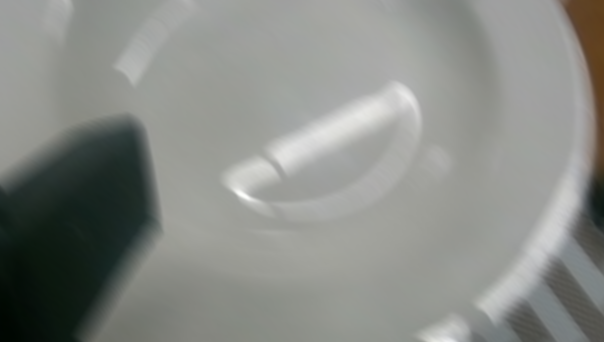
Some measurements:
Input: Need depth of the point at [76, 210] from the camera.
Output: 0.069 m.
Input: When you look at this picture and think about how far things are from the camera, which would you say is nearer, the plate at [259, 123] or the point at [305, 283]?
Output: The point at [305, 283].
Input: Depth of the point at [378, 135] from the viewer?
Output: 0.164 m.
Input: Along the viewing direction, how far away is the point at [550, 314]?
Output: 0.152 m.
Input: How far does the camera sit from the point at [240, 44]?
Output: 0.175 m.
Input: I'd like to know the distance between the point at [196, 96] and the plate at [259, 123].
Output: 0.025 m.
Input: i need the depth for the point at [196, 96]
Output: 0.165 m.
